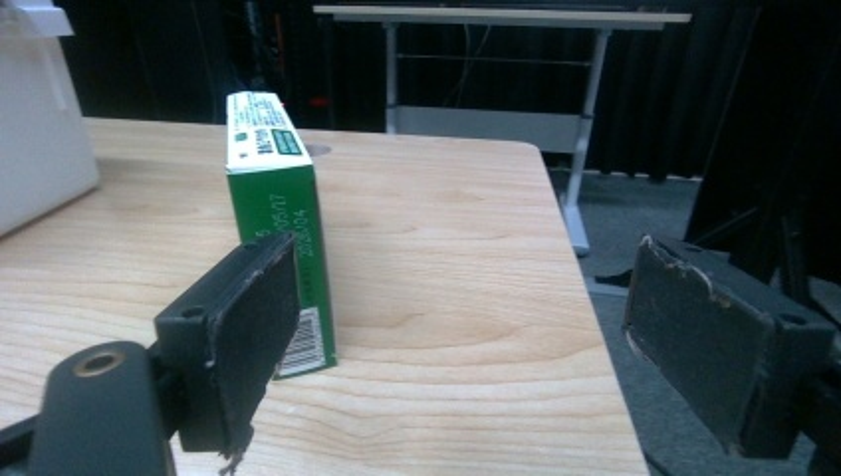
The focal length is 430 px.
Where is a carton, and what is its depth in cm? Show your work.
Location: (272, 199)
Endpoints: (241, 238), (320, 223)
Span in the image = √((320 - 241)² + (238 - 223)²) = 80 px
Actual span ≈ 2.7 cm
Distance = focal length · actual span / span in the image = 430 · 2.7 / 80 = 14.5 cm
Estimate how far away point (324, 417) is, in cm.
16.4
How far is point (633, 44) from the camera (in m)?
1.796
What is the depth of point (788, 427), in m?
0.064
